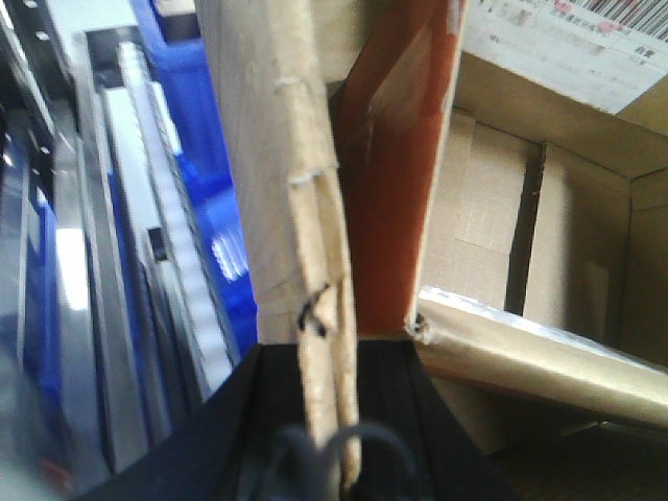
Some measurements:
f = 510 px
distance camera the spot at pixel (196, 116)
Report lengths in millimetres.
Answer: 681 millimetres
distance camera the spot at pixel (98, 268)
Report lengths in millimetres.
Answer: 486 millimetres
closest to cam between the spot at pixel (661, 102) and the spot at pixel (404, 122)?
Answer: the spot at pixel (404, 122)
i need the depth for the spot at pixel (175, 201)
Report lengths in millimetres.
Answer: 580 millimetres
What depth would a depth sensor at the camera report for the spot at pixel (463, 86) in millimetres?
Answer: 319 millimetres
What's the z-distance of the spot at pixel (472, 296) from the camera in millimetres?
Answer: 307 millimetres
